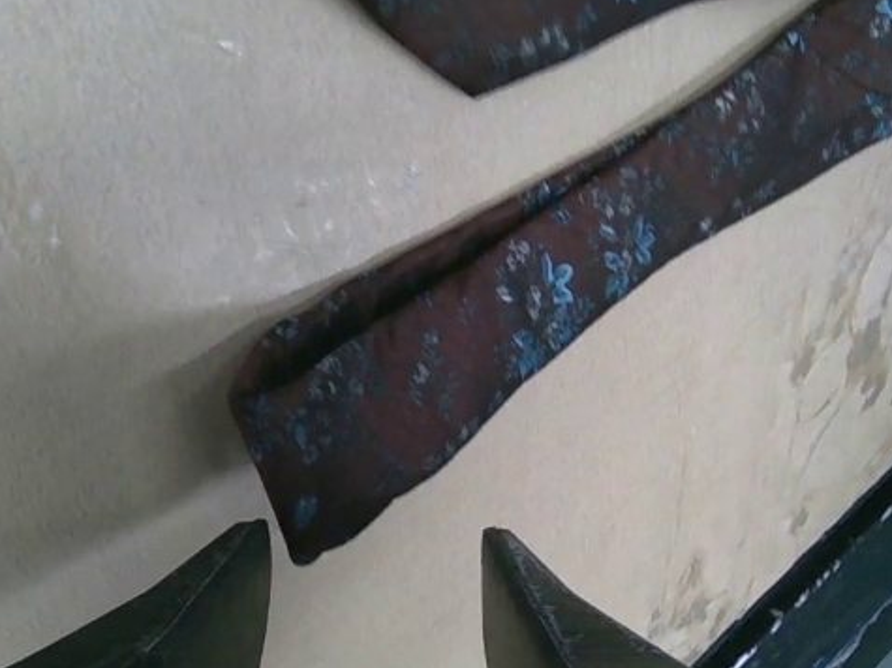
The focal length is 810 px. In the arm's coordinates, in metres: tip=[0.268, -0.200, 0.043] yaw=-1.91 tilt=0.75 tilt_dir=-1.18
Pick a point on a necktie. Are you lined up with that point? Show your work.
Necktie: pixel (372, 383)
Where the gripper would land if lowered straight down: (325, 501)
Error right in the image ≈ 0.014 m
Error up in the image ≈ 0.022 m
Image right, in the arm's axes = (cos(yaw), sin(yaw)) = (cos(-1.91), sin(-1.91)) = (-0.333, -0.943)
Image up, in the arm's axes = (-sin(yaw), cos(yaw)) = (0.943, -0.333)
Move = error right × image right + error up × image up = 0.014 × (-0.333, -0.943) + 0.022 × (0.943, -0.333) = (0.016, -0.021) m
New position = tip + move = (0.268, -0.200) + (0.016, -0.021) = (0.284, -0.221) m
Distance to move = √(0.016² + (-0.021)²) = 0.026 m
Lined up (within 0.02 m)? 0.026 ≥ 0.02, so no
